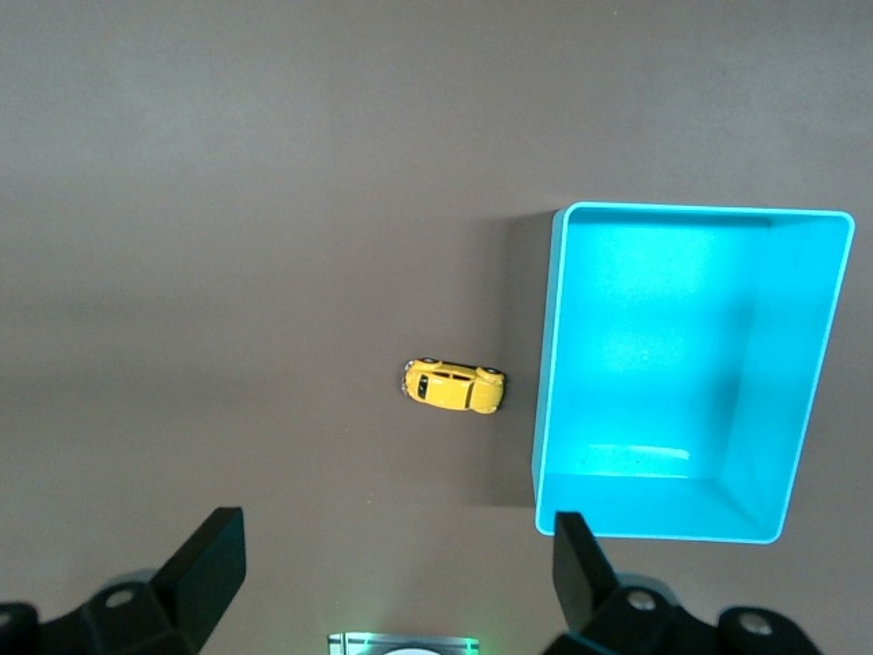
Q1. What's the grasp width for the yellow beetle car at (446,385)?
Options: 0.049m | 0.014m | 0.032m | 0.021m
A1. 0.049m

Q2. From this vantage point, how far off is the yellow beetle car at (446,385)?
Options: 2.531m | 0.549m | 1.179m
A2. 0.549m

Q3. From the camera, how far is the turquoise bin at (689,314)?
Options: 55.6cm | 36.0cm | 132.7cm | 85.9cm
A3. 55.6cm

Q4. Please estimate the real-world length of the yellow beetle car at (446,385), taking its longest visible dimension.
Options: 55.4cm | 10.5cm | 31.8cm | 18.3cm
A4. 10.5cm

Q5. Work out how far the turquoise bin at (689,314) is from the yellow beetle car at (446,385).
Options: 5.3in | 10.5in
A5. 10.5in

